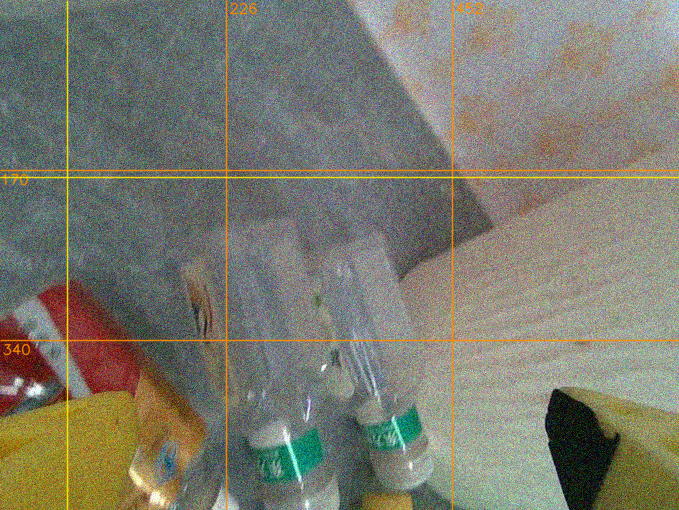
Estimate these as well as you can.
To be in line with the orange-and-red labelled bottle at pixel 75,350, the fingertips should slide 3.8 inches to the left.
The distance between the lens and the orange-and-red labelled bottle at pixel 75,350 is 5.9 inches.
